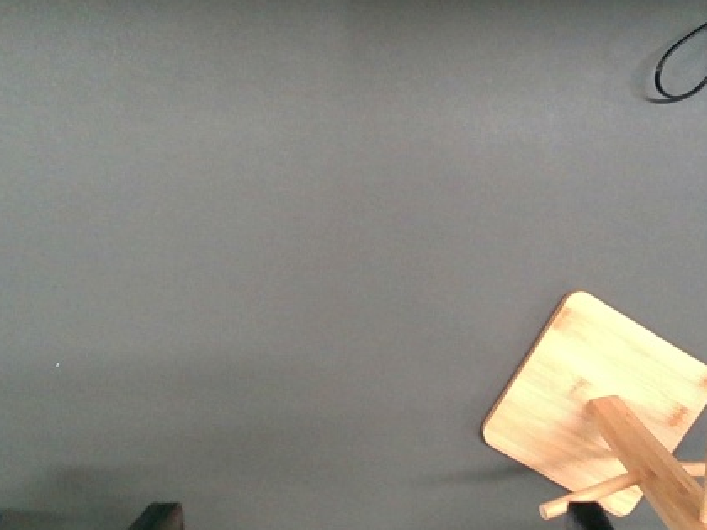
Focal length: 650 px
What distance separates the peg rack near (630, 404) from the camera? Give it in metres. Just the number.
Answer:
0.555
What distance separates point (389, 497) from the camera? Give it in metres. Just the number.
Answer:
0.593
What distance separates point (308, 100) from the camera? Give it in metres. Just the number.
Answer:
0.554
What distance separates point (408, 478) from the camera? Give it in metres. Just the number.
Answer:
0.589
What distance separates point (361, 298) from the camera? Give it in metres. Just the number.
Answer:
0.571
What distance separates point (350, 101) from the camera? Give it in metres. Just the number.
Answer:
0.552
